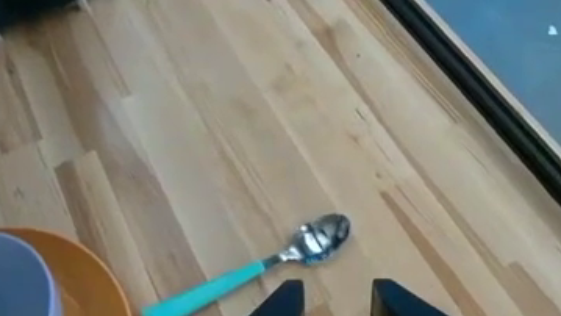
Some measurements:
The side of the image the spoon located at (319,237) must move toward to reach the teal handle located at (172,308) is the left.
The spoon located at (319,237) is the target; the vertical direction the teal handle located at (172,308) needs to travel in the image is up.
